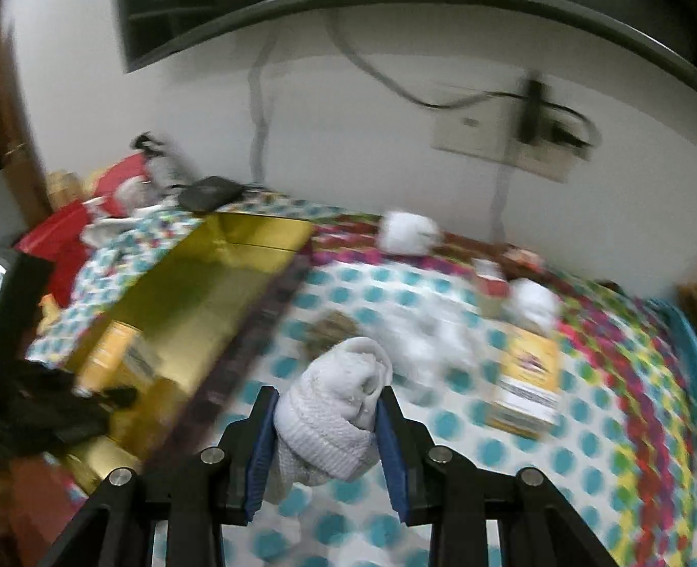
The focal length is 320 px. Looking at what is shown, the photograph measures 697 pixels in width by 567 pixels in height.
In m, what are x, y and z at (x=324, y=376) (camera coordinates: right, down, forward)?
(-0.008, 0.033, 0.107)

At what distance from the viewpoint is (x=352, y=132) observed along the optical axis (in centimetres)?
40.6

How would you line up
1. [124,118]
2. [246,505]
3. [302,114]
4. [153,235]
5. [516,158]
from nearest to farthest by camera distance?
[246,505], [516,158], [302,114], [153,235], [124,118]

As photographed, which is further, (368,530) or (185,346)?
(185,346)

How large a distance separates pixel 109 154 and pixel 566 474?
116.9 cm

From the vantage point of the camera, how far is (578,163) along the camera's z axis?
0.922ft

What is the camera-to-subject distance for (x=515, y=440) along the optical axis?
0.652 feet

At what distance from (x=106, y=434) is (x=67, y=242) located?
1.632 feet

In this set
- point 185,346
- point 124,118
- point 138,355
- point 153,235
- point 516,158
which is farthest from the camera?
point 124,118

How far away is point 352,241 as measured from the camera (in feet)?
1.34

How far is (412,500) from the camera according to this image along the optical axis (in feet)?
0.19

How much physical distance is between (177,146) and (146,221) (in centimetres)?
20.1

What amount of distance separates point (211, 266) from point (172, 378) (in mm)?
169

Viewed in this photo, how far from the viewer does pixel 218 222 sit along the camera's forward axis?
1.295 ft

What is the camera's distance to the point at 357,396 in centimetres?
10.6

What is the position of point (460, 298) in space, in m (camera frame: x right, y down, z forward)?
(0.120, 0.014, 0.323)

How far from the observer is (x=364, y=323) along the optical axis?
300 mm

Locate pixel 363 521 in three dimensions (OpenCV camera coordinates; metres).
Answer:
(0.013, 0.153, 0.163)

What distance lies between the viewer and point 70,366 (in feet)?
0.65

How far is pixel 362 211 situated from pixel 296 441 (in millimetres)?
414

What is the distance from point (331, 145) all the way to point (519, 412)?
406 millimetres

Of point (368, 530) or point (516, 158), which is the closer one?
point (368, 530)
